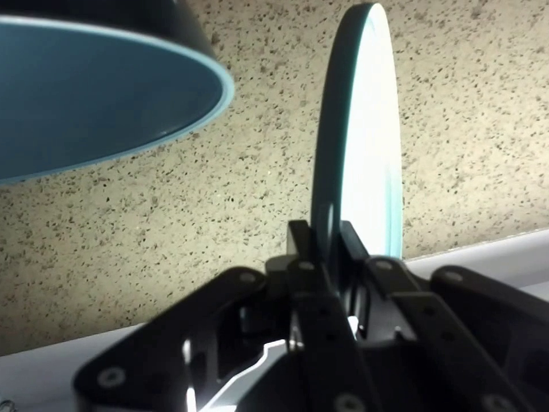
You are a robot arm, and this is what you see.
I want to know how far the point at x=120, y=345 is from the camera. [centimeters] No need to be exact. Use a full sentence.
In this image, the depth of the point at x=120, y=345 is roughly 9 cm.
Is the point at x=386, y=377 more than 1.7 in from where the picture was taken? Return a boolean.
True
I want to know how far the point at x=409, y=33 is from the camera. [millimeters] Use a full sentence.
From where the picture was taken, the point at x=409, y=33 is about 379 mm away.
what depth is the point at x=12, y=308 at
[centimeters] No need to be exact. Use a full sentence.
The z-distance from the camera to the point at x=12, y=308 is 38 cm.
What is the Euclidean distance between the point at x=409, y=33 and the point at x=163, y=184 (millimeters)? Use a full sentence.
The distance of the point at x=409, y=33 from the point at x=163, y=184 is about 258 mm.
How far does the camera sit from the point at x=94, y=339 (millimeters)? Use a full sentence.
The distance from the camera to the point at x=94, y=339 is 391 mm.
